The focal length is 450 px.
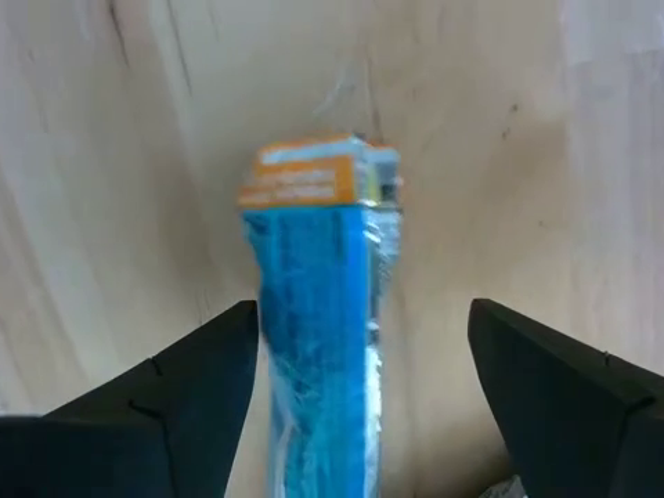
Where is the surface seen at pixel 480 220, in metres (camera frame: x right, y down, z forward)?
(0.037, -0.007, 0.111)

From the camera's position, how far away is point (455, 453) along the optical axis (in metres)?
0.131

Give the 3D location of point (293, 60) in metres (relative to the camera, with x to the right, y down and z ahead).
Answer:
(-0.008, -0.042, 0.099)

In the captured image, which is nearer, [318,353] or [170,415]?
[170,415]

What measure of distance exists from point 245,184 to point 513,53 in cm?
6.6

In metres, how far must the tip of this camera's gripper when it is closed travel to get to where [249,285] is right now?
0.033

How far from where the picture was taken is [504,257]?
0.375 feet

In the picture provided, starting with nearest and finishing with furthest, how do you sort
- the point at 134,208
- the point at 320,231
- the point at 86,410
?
1. the point at 86,410
2. the point at 320,231
3. the point at 134,208

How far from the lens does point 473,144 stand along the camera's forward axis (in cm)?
10.6

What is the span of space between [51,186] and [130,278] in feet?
0.093

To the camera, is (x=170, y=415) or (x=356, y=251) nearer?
(x=170, y=415)

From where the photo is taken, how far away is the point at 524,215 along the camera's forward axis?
0.111 metres

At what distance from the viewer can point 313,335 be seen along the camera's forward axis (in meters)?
0.092

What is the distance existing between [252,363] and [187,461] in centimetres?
3.4

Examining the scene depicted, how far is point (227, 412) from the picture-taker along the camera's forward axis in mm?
83

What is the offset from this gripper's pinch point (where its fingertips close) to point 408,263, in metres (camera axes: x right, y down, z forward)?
(0.009, -0.014, 0.005)

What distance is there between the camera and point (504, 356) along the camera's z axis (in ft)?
0.298

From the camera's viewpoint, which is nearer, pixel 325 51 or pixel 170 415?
pixel 170 415

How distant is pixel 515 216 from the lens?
0.111 metres

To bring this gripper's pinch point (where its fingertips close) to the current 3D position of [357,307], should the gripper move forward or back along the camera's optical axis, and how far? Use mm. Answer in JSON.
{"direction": "back", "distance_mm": 19}

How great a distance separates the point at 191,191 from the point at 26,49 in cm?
4.6

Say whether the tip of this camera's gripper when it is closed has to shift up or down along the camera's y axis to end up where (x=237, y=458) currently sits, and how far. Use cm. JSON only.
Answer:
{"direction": "down", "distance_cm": 4.3}

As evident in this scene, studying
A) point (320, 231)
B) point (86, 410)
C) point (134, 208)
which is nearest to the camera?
point (86, 410)

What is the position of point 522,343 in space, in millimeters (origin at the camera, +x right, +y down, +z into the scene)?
(36, 18, 85)

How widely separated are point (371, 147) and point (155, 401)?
2.60 inches

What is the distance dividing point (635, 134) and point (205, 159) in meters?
0.102

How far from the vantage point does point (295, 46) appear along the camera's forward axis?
0.322ft
